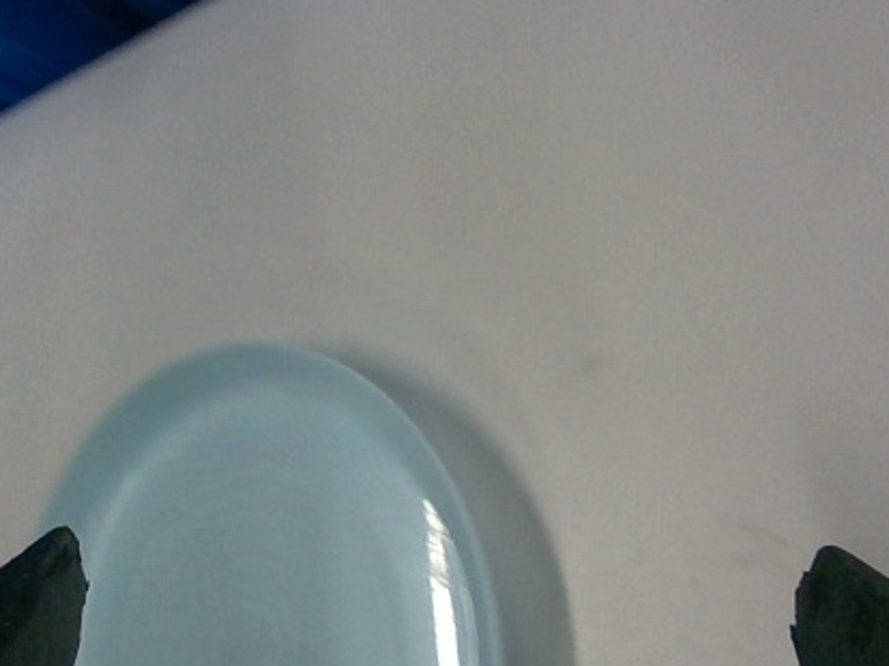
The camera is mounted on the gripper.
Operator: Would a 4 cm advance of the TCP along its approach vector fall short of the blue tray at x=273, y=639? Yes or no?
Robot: Yes
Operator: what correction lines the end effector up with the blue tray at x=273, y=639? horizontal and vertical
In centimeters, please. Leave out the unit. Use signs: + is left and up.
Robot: [+3.6, -12.7]
